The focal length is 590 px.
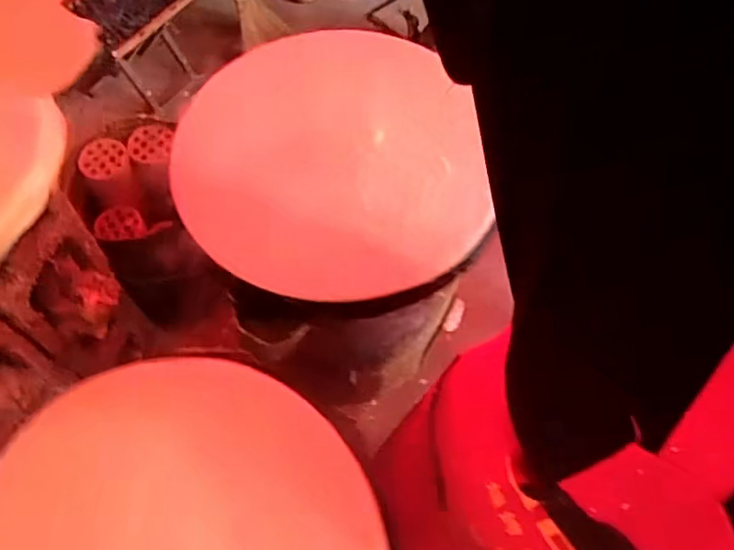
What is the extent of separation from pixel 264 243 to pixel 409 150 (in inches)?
7.82

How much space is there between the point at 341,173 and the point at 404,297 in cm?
15.6

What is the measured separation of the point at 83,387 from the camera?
52.0cm

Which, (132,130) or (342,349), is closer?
(342,349)

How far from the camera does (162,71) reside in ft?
5.456

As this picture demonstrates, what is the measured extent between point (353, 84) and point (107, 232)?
2.159 feet

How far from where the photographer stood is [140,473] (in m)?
0.494

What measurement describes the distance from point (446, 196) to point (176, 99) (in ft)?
4.198

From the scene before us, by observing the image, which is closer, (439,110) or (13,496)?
(13,496)

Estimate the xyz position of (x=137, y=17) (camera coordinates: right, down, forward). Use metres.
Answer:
(-0.597, -0.669, 1.482)

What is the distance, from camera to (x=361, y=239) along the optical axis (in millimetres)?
624

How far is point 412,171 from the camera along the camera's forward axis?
2.151 ft

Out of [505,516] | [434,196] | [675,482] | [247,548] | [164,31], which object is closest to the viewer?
[675,482]

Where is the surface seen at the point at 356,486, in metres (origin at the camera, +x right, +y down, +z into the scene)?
(-0.010, 0.177, 0.496)

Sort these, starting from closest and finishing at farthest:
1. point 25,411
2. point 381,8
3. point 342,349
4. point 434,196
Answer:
point 434,196, point 342,349, point 25,411, point 381,8

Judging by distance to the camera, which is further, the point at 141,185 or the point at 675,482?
the point at 141,185

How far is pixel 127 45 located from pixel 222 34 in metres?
0.357

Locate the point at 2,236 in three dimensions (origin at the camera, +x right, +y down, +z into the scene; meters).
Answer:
(-0.409, -0.044, 0.623)

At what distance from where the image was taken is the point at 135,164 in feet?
3.663

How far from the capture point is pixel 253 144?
2.158 feet

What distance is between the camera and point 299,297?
0.594 m

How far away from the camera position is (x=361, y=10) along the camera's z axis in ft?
6.490

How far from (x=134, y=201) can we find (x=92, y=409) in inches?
28.25
